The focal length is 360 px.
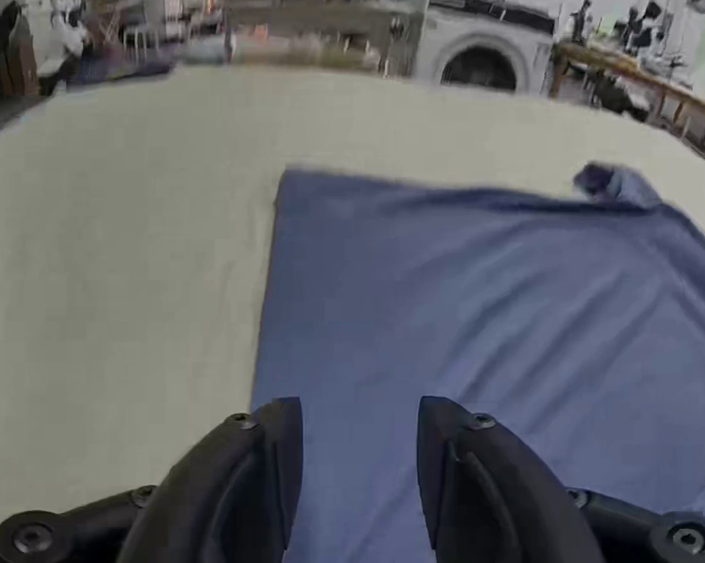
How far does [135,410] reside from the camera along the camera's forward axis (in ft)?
0.702

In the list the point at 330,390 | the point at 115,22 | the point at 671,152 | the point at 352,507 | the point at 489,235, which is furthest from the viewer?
the point at 115,22

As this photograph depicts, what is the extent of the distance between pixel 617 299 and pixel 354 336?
29.2 cm

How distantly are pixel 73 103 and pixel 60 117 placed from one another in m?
0.092

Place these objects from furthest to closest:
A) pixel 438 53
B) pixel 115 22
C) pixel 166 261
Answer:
pixel 115 22
pixel 438 53
pixel 166 261

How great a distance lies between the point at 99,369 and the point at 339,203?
283 millimetres

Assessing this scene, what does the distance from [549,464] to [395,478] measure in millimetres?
112

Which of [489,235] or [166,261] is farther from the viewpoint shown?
[489,235]

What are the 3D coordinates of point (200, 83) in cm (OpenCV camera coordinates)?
(-35.5, -45.0, 71.2)

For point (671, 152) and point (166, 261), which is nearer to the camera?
point (166, 261)

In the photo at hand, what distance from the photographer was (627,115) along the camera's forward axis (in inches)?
124.70

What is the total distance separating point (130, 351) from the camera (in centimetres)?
24.4

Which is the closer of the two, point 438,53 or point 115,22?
point 438,53

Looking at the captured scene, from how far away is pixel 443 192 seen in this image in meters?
0.421

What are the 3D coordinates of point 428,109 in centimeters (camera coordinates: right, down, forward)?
(15.9, -35.6, 69.1)

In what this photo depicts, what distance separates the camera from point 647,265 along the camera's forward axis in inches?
14.80

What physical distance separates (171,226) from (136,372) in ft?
0.556

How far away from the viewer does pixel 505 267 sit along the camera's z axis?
352mm

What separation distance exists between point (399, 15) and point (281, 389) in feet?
5.008

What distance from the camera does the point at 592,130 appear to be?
2.529 ft

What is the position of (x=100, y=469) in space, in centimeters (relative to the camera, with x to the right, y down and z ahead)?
(-15.9, 12.5, 18.0)

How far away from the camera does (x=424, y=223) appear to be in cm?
38.5

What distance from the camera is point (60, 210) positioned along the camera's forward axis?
341mm
